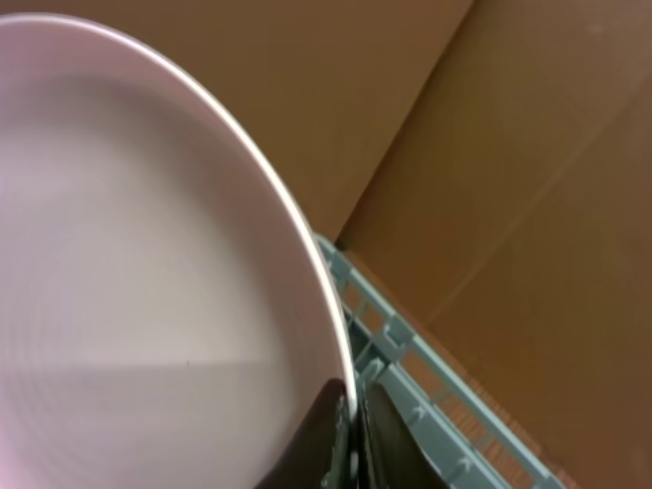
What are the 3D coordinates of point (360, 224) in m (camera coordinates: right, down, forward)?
(0.055, -0.030, 0.683)

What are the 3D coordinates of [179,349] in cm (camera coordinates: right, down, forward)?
(-4.1, 3.0, 12.8)

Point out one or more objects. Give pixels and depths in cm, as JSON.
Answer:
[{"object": "plate", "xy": [112, 272], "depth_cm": 13.6}]

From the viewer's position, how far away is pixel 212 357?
12.4 centimetres

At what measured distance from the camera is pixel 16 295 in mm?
144

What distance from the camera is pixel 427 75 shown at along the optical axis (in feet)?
1.698

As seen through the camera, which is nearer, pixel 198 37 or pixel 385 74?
pixel 198 37

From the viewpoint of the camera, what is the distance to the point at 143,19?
27.3 centimetres

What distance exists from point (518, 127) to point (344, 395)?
496 millimetres

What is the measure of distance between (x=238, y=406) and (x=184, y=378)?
2.0cm

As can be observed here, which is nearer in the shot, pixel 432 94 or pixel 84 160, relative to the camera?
pixel 84 160

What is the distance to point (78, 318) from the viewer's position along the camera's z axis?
0.456 feet

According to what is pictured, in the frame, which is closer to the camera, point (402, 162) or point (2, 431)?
point (2, 431)

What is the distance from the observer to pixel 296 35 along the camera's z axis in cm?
36.3

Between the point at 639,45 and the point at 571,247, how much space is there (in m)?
0.214

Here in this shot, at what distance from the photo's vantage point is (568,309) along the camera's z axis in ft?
1.626

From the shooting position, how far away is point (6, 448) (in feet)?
0.450

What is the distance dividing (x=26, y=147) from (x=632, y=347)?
54.5cm
